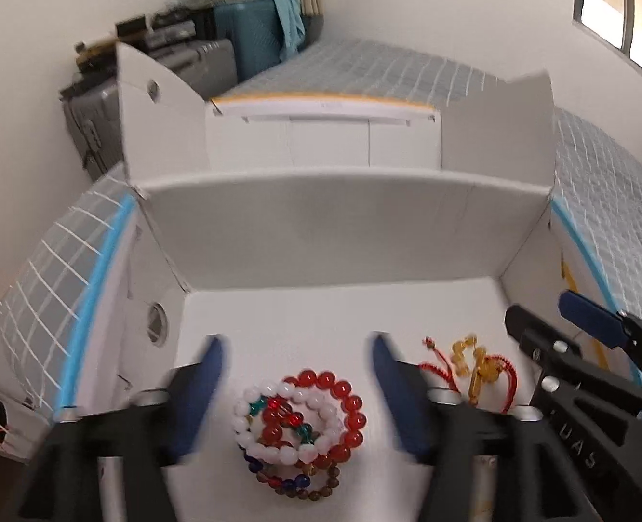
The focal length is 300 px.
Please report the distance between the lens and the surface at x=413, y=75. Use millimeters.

749

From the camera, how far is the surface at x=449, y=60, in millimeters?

818

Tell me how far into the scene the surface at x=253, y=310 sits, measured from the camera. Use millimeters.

246

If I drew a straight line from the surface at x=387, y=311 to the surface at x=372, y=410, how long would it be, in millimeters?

88

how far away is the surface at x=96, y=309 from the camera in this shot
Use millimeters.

115

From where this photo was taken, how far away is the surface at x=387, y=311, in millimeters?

253

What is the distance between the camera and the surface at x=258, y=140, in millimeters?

369

